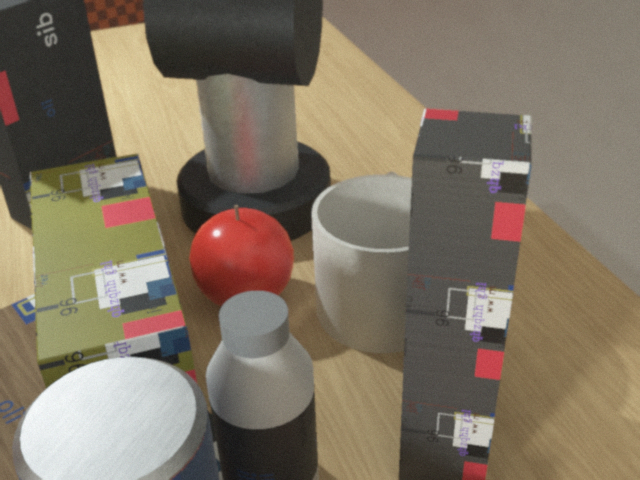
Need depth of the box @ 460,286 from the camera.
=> 12.5 inches
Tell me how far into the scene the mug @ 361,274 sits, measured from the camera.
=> 17.5 inches
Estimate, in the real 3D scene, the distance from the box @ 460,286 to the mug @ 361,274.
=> 5.2 inches
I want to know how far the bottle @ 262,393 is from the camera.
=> 13.2 inches
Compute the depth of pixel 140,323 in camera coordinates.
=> 15.9 inches
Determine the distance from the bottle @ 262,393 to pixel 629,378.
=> 9.4 inches
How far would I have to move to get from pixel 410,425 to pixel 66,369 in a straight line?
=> 6.9 inches
